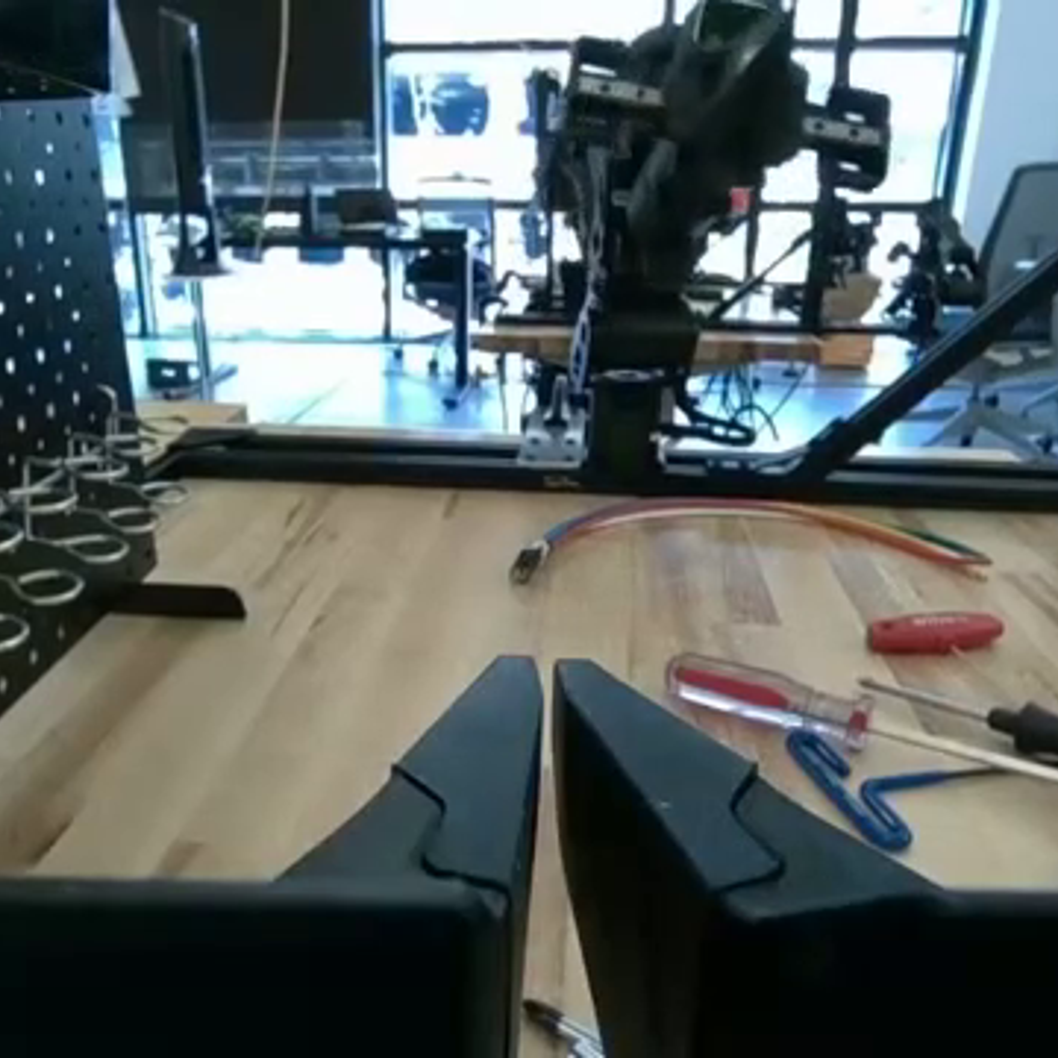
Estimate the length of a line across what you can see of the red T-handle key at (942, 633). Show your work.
Actual size: about 7.5 cm
Edges: (868, 633), (1000, 633)
Size in pixels = 1000 - 868 = 132 px
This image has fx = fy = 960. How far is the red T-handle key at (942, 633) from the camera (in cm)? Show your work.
Distance from the camera = focal length * actual size / size in pixels = 960 * 7.5 / 132 = 54.5 cm
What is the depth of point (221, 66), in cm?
314.2
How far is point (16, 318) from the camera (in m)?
0.449
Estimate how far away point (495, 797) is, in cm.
7.1
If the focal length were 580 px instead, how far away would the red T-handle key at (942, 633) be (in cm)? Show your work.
Distance from the camera = focal length * actual size / size in pixels = 580 * 7.5 / 132 = 33.0 cm
